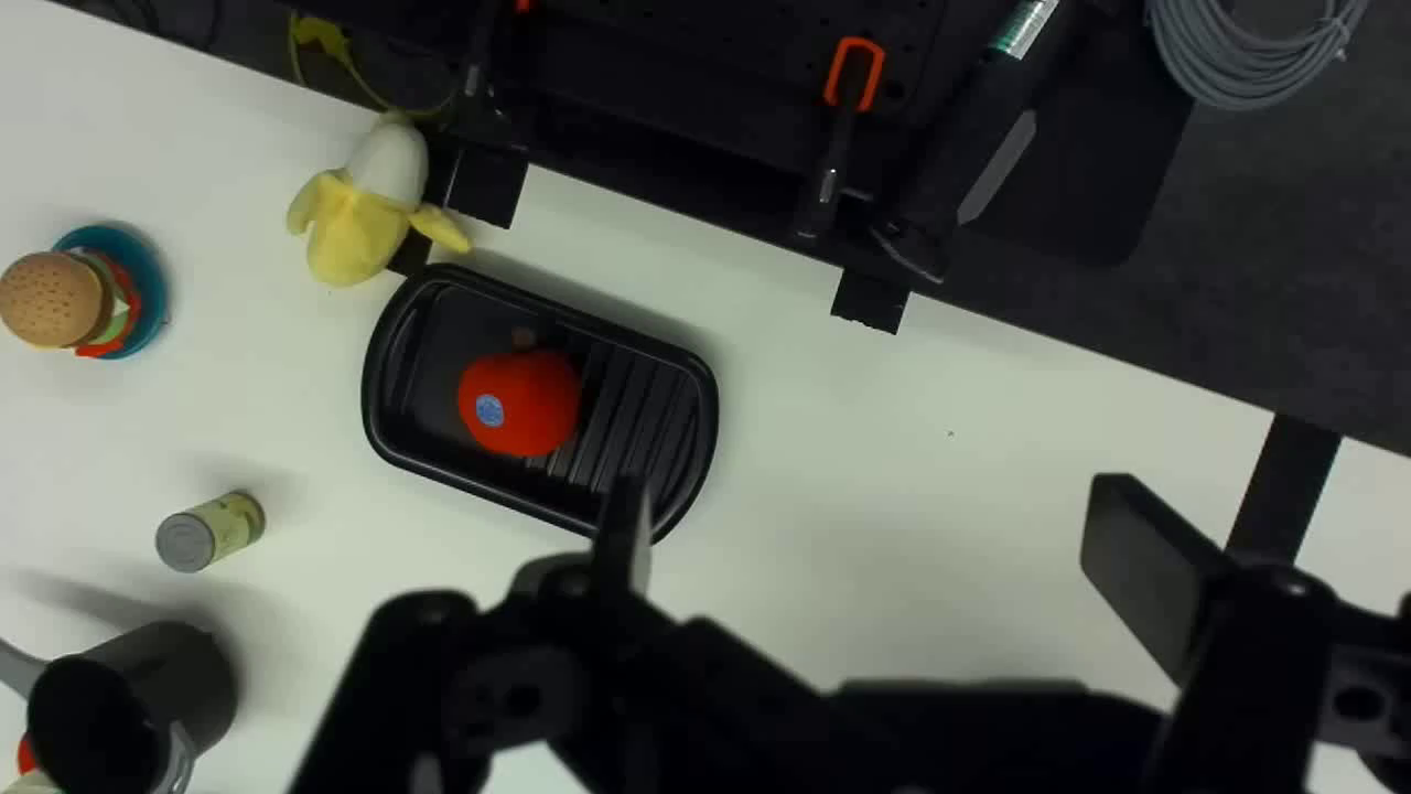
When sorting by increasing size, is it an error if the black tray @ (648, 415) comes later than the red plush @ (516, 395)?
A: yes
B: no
B
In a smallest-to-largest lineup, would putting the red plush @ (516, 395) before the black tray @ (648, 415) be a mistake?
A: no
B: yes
A
